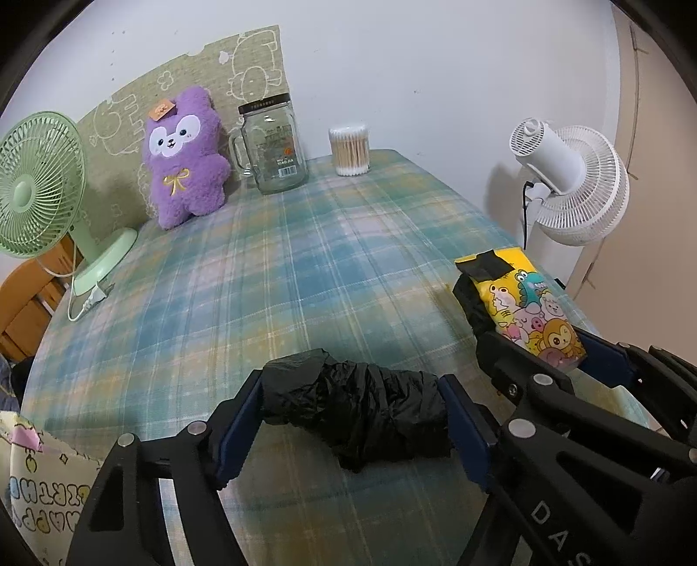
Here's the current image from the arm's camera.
(1) need distance the surface at (152, 362) to the crumpled black plastic bag roll near (355, 407)
I need it in cm. Reply in plain English.
Solution: Between the surface at (152, 362) and the crumpled black plastic bag roll near (355, 407), the distance is 17.7cm.
(2) I'd like to know which is nearer the camera: the plaid table near (283, 270) or the crumpled black plastic bag roll near (355, 407). Reply in plain English.
Solution: Between the plaid table near (283, 270) and the crumpled black plastic bag roll near (355, 407), the one closer to the camera is the crumpled black plastic bag roll.
(3) I'd like to know which is nearer the camera: the cotton swab tub near (350, 150) or the surface at (185, 374). Reply in plain English.
Solution: Measured from the camera, the closer of the cotton swab tub near (350, 150) and the surface at (185, 374) is the surface at (185, 374).
(4) Say which is more distant from the camera: the purple plush toy near (185, 157) or the surface at (301, 420). Reply in plain English.
Solution: Looking at the purple plush toy near (185, 157) and the surface at (301, 420), the one further back is the purple plush toy near (185, 157).
(5) Estimate the distance between the camera and the surface at (152, 362). I need it in cm. Reply in plain English.
Solution: The camera is separated from the surface at (152, 362) by 17.2cm.
(6) Range to the surface at (244, 428)? I need it in cm. Reply in plain English.
Solution: By my estimate, the surface at (244, 428) is 8.0cm from the camera.
